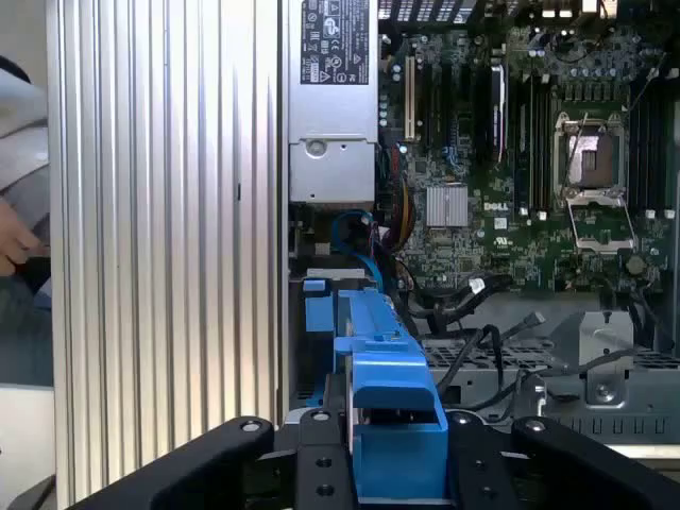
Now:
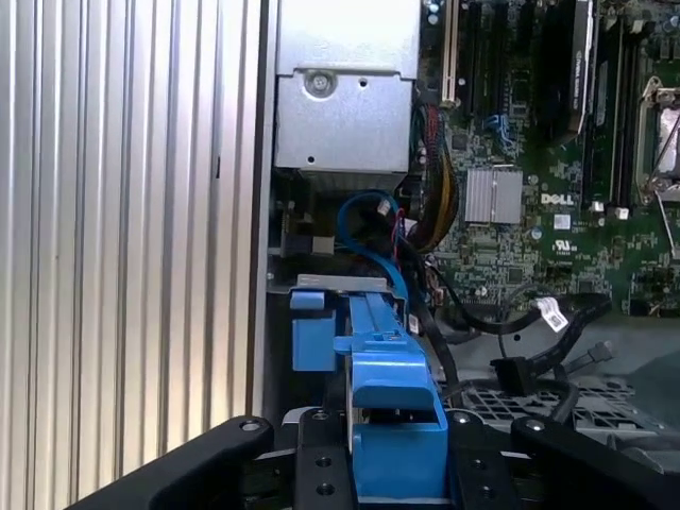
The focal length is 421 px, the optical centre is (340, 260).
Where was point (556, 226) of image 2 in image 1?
[496, 227]
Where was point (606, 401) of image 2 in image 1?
[536, 354]
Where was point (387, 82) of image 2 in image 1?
[358, 145]
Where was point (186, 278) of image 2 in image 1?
[218, 278]
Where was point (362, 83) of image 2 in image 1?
[343, 146]
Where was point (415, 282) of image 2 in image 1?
[388, 272]
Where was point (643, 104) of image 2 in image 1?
[556, 133]
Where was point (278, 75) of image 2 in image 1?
[290, 143]
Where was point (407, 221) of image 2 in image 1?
[381, 228]
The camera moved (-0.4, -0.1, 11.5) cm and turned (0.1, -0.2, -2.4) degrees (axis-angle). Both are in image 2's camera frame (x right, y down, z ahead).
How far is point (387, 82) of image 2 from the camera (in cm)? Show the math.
In image 1: (358, 145)
Lens distortion: small
Corrected for the turn = (358, 145) rotated by (-0.1, 0.2, 2.4) degrees = (364, 147)
Parallax in y = 147 - 82 = 65 px
Pixels from centre = 147 - 260 = -113 px
Depth = (focal length * move down - pixels from centre * move ahead) / parallax = (421 * (-0.1) - (-113) * 11.5) / 65 = (-42.1 - (-1299.5)) / 65 = 1257.4 / 65 = 19.3 cm
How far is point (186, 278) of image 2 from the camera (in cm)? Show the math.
In image 1: (218, 278)
Lens distortion: small
Corrected for the turn = (218, 278) rotated by (-0.1, 0.2, 2.4) degrees = (219, 274)
Parallax in x = 219 - 186 = 33 px
Pixels from centre = 219 - 340 = -121 px
Depth = (focal length * move right - pixels from centre * move ahead) / parallax = (421 * (-0.4) - (-121) * 11.5) / 33 = (-168.4 - (-1391.5)) / 33 = 1223.1 / 33 = 37.1 cm
